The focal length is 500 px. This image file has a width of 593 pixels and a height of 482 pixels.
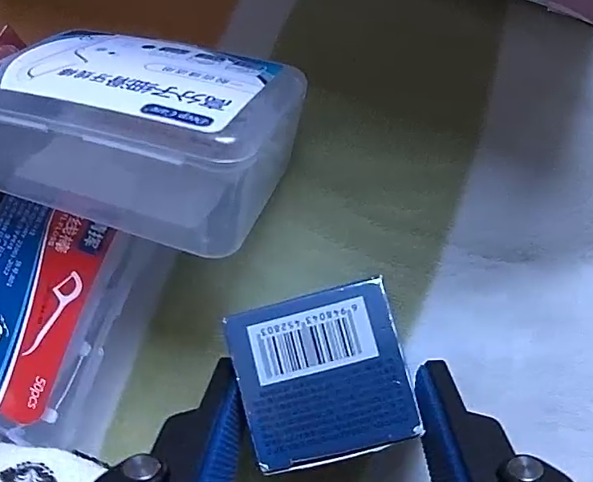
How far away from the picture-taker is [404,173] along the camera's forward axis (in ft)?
0.465

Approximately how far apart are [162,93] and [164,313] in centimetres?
6.3

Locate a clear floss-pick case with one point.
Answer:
(136, 135)

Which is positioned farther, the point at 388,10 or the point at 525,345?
the point at 388,10

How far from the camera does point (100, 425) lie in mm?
126

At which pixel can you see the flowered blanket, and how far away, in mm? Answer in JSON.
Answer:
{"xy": [569, 184], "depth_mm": 138}

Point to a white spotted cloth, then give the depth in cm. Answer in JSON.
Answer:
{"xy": [23, 472], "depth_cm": 9.3}

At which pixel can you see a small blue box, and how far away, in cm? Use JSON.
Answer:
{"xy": [328, 376], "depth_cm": 10.3}

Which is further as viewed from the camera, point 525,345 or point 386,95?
point 386,95

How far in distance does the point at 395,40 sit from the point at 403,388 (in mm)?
111

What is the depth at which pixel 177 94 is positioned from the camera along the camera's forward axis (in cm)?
10.7

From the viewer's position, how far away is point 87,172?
10.6 centimetres

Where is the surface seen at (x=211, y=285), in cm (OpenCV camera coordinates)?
(-2.4, 1.3, 13.9)

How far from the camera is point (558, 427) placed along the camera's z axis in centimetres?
11.9

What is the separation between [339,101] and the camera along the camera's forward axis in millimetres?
149

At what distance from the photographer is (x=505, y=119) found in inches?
5.63

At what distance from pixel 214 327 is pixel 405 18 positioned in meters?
0.119

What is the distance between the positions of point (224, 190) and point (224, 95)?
0.081 ft

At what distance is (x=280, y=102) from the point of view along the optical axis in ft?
0.393

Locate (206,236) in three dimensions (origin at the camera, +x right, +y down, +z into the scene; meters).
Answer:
(-0.020, -0.001, 0.109)

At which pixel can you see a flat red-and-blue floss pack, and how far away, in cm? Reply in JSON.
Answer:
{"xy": [31, 312], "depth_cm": 11.7}

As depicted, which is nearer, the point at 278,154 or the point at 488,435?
the point at 488,435
